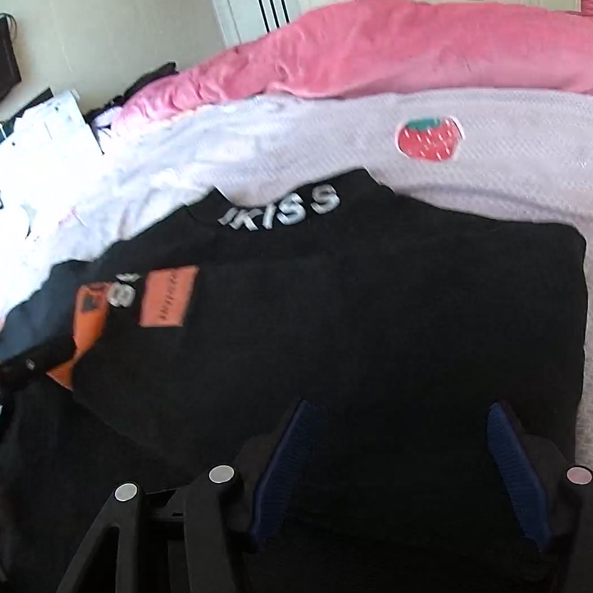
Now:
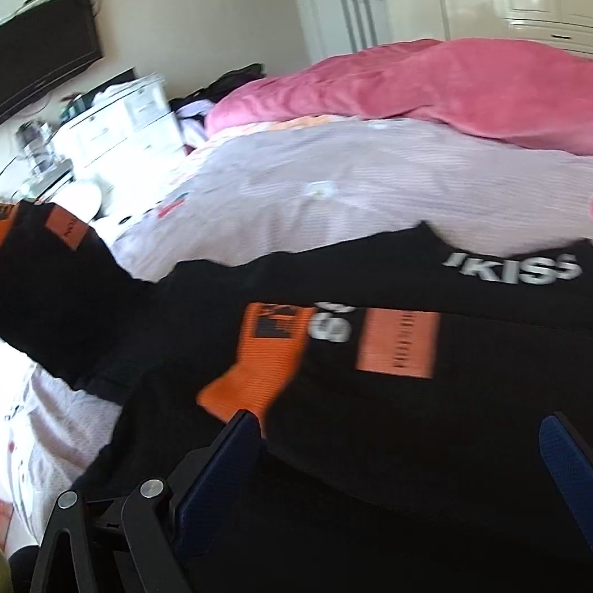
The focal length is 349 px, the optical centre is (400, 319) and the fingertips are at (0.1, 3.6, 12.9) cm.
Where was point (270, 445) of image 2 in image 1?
[75, 397]
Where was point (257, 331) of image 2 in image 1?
[83, 308]
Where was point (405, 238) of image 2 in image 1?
[200, 206]
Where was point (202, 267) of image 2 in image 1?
[67, 266]
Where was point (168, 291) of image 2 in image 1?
[42, 290]
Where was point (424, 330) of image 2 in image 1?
[183, 284]
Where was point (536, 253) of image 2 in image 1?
[292, 192]
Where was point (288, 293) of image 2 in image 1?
[109, 274]
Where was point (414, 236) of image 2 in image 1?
[206, 202]
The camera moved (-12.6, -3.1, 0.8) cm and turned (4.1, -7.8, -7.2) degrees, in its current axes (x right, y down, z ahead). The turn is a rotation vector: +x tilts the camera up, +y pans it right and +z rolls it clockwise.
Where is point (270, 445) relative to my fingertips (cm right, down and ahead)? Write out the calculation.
Match in image 1: (75, 397)
Lens distortion: too large to triangulate
Depth ≈ 15.9 cm
Right of the camera ≈ -6.5 cm
Down from the camera ≈ 6.4 cm
From the fingertips = (right, down, depth) - fingertips = (-6.5, 6.4, 15.9) - (0.1, 3.6, 12.9) = (-6.6, 2.8, 3.0) cm
Is that point where the fingertips would close? no
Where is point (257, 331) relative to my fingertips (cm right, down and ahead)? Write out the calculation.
Match in image 1: (83, 308)
Lens distortion: too large to triangulate
Depth ≈ 21.4 cm
Right of the camera ≈ -9.3 cm
Down from the camera ≈ 0.8 cm
From the fingertips = (right, down, depth) - fingertips = (-9.3, 0.8, 21.4) - (0.1, 3.6, 12.9) = (-9.4, -2.8, 8.5) cm
Is that point where the fingertips would close? no
